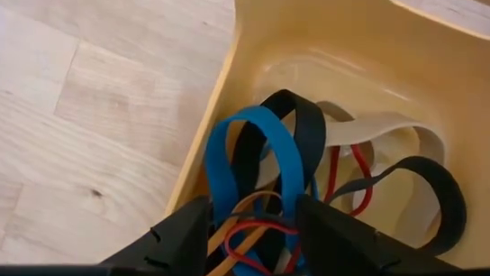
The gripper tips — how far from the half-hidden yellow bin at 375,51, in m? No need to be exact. 0.10 meters
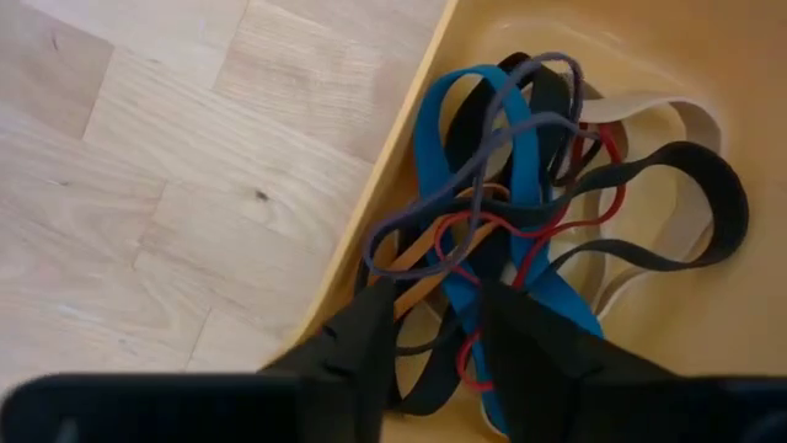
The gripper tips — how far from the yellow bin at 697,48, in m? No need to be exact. 0.14 meters
